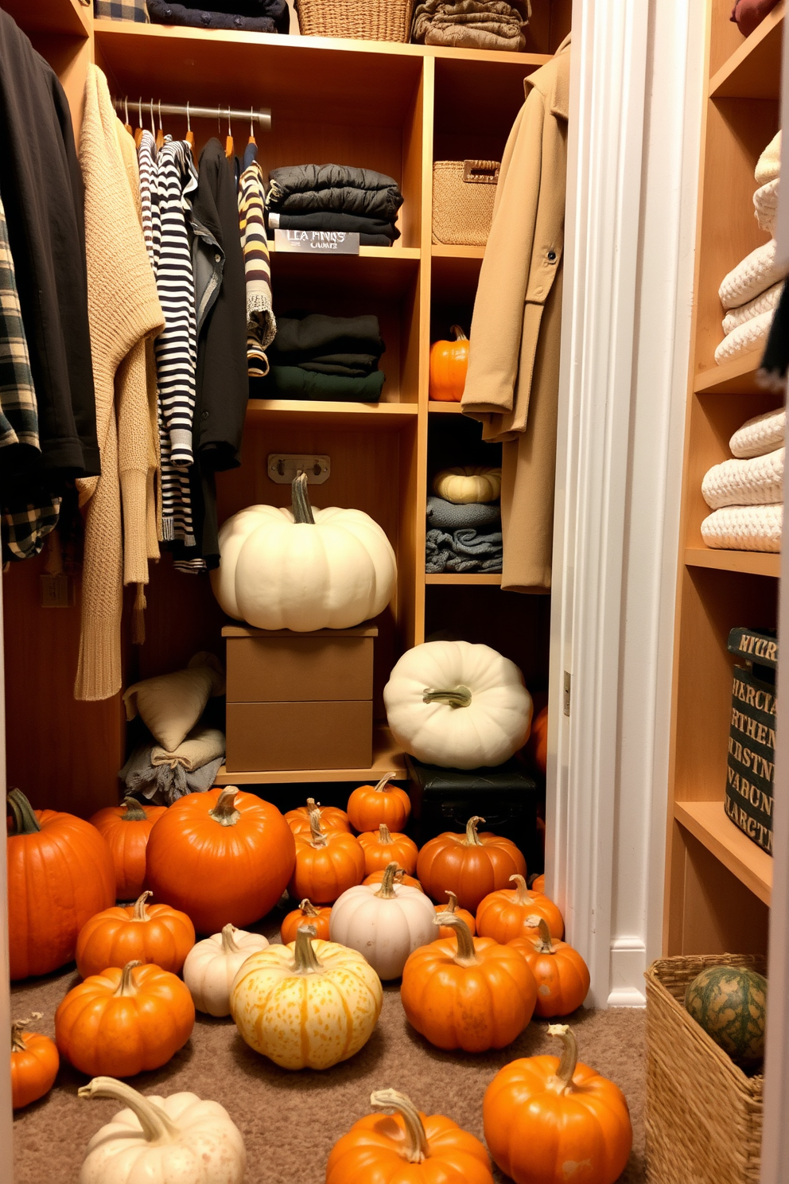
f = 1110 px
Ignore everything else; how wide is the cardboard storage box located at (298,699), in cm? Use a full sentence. The cardboard storage box located at (298,699) has a width of 30.3 cm.
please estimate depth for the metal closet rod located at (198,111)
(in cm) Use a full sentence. The estimated depth of the metal closet rod located at (198,111) from the camera is 235.8 cm.
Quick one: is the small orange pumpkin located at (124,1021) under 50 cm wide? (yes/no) yes
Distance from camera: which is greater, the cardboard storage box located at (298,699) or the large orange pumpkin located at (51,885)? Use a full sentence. Between the cardboard storage box located at (298,699) and the large orange pumpkin located at (51,885), the object deeper in the scene is the cardboard storage box.
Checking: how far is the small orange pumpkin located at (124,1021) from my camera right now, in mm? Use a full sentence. The camera is separated from the small orange pumpkin located at (124,1021) by 1515 mm.
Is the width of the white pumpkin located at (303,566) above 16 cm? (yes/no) yes
